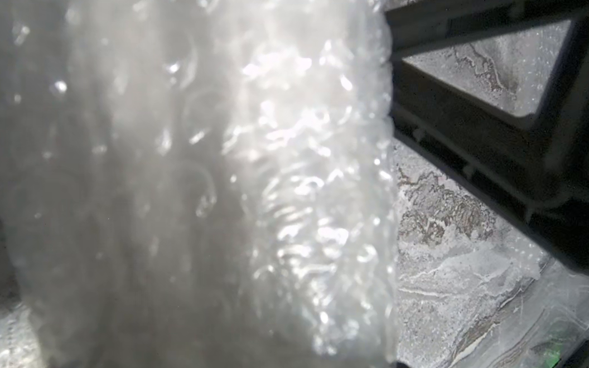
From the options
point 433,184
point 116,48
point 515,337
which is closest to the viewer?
point 116,48

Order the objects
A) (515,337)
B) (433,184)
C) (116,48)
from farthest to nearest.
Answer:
(515,337)
(433,184)
(116,48)

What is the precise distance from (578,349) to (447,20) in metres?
0.507

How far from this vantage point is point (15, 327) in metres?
0.107

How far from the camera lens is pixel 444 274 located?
27.3 cm

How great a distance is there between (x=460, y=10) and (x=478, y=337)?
27.7cm

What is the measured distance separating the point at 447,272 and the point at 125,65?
0.873ft

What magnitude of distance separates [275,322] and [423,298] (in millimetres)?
212

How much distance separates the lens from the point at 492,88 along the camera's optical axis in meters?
0.286

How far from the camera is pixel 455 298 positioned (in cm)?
28.6

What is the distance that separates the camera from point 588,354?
47.6 centimetres

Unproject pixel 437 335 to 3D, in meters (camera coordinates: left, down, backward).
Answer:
(-0.094, 0.097, -0.275)

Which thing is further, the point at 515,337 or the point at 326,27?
the point at 515,337

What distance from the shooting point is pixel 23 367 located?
4.30 inches

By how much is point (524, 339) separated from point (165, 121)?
41.2 centimetres

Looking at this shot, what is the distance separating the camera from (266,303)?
69mm

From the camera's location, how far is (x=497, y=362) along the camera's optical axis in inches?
13.59

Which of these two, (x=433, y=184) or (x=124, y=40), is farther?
(x=433, y=184)

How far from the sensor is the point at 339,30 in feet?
0.212

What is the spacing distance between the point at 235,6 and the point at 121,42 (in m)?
0.018

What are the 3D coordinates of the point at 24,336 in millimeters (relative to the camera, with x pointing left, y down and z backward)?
(87, 46, -109)

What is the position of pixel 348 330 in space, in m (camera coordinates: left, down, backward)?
(-0.010, 0.027, -0.077)

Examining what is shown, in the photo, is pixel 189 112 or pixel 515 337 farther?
pixel 515 337
